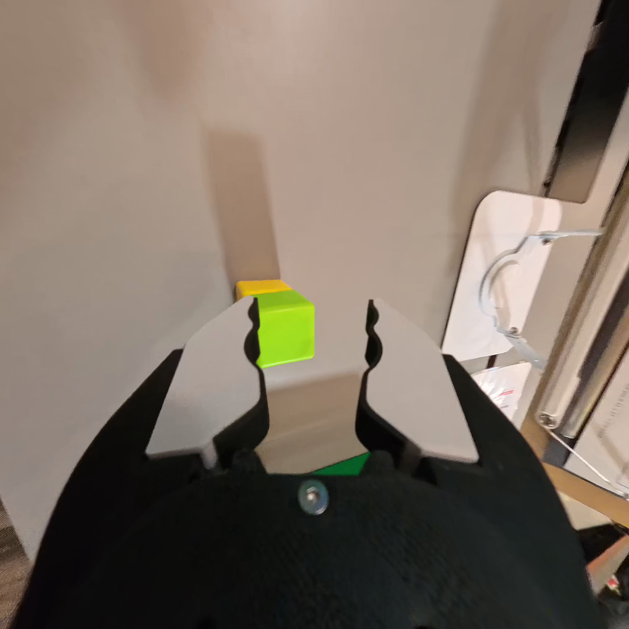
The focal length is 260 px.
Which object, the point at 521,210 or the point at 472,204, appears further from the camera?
the point at 521,210

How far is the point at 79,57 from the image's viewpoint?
6.11 inches

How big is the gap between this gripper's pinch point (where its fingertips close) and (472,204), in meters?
0.274

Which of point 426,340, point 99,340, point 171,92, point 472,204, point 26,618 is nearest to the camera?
point 26,618

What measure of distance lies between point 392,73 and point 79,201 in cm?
26.3

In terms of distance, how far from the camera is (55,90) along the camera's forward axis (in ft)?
0.511

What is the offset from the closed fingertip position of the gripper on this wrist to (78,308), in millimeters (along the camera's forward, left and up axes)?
(49, 174, -2)

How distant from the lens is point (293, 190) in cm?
22.6

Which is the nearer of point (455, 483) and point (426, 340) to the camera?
point (455, 483)

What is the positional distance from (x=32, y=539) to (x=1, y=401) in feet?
0.471

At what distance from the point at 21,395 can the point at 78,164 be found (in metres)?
0.174

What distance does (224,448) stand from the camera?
0.216ft

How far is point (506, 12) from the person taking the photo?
0.804 feet

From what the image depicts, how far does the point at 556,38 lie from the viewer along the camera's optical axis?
274 mm

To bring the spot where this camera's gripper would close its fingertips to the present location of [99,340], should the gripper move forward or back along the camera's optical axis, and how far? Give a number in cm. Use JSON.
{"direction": "forward", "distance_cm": 6.1}

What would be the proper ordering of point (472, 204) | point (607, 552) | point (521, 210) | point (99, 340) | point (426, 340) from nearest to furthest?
point (426, 340) < point (99, 340) < point (472, 204) < point (521, 210) < point (607, 552)

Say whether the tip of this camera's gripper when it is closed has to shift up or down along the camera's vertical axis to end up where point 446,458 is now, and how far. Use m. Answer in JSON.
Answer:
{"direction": "down", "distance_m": 0.041}

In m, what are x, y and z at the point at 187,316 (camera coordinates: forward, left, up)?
(0.227, 0.109, -0.002)

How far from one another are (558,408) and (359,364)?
18.4 centimetres

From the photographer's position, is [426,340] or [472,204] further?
[472,204]

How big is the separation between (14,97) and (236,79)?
0.129 m

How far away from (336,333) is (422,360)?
20.3cm

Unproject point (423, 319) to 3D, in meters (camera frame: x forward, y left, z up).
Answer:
(0.338, -0.139, -0.006)

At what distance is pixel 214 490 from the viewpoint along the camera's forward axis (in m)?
0.051

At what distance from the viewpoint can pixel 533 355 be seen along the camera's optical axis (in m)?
0.319

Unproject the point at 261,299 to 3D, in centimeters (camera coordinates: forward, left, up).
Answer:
(18.3, 3.6, 1.0)

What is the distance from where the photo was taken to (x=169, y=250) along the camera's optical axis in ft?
0.672
